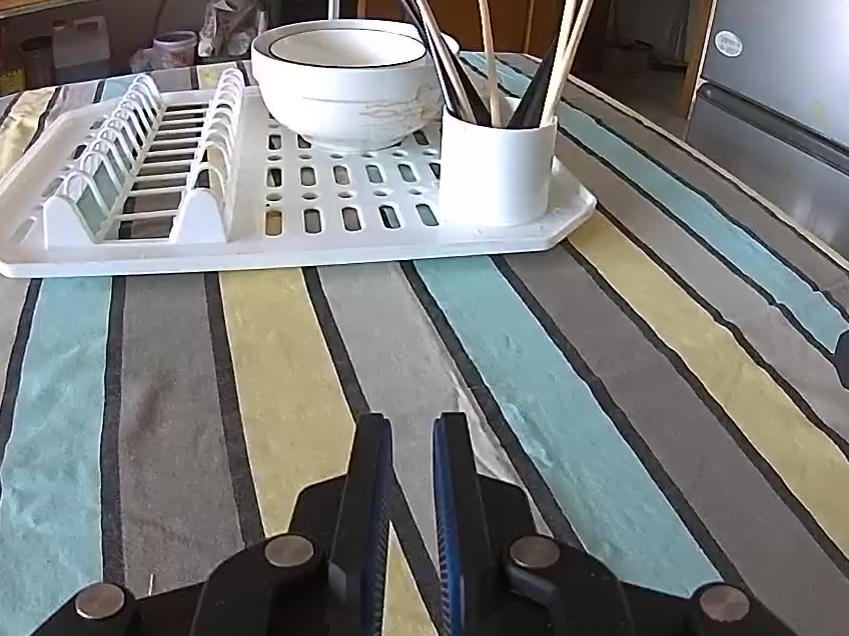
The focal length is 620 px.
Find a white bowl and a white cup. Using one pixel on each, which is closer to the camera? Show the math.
White bowl: pixel (350, 84), depth ≈ 37.9 cm
White cup: pixel (495, 170), depth ≈ 33.9 cm
Comparison: 33.9 < 37.9
Answer: white cup
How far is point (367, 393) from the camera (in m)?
0.255
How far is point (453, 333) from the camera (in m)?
0.290
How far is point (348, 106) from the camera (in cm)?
39.1
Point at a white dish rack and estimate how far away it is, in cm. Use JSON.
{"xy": [138, 183], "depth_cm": 39.0}
